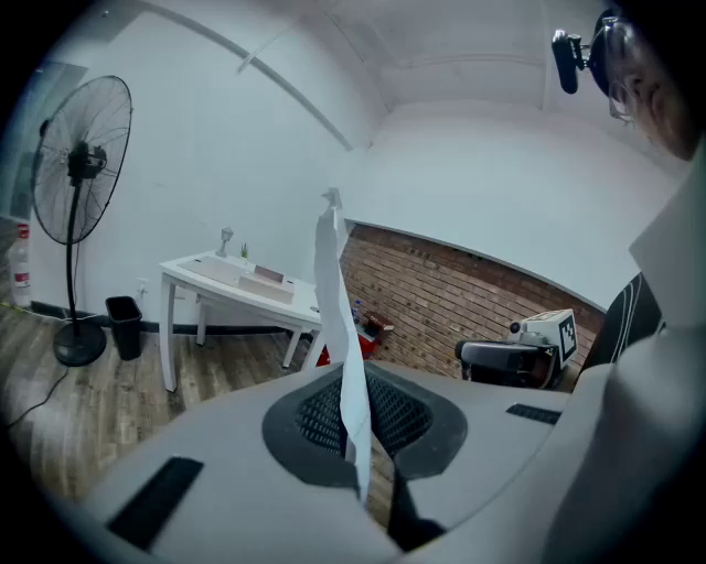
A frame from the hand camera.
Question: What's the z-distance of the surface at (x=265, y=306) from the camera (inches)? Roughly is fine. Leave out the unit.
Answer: 24

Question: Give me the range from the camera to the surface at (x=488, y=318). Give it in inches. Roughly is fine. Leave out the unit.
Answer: 36

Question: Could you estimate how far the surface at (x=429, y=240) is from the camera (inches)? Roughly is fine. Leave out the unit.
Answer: 45

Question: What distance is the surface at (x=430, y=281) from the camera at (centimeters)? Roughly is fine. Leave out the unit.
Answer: 117

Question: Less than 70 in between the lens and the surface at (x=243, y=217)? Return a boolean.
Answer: true

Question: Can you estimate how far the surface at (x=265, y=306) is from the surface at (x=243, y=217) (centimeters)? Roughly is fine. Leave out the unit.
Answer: 83

